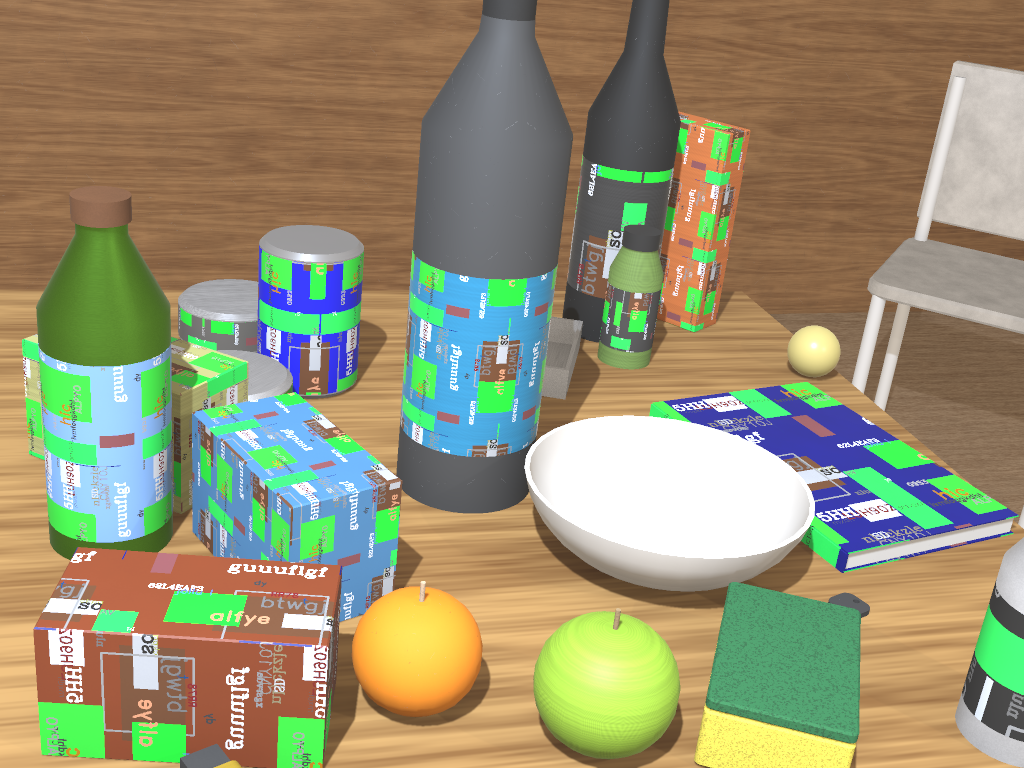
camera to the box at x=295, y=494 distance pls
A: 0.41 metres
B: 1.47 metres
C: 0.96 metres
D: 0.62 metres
D
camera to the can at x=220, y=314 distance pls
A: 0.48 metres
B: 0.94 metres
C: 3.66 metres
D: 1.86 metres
B
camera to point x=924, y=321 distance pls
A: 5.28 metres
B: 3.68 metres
B
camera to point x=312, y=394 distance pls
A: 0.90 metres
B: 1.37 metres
A
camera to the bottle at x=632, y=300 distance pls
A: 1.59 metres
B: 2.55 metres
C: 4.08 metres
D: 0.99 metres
D
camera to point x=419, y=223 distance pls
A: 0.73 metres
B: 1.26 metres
A
